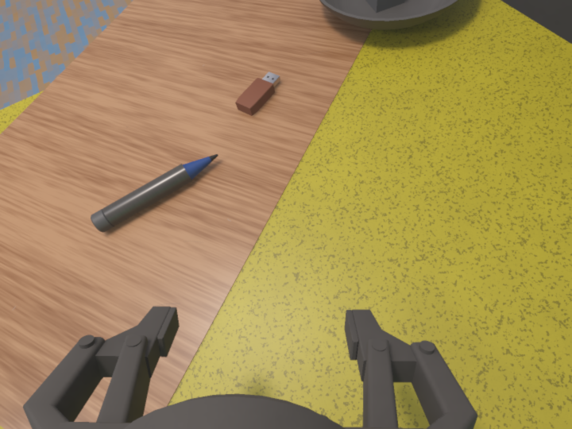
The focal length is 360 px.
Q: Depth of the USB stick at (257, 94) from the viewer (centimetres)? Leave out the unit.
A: 29.6
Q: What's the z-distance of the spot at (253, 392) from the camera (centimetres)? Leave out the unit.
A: 19.9
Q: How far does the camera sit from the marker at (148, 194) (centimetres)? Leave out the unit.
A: 25.8
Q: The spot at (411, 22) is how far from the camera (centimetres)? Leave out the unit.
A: 29.1
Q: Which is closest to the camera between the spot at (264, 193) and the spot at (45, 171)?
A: spot at (264, 193)
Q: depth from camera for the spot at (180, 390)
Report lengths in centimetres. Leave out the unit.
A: 20.5
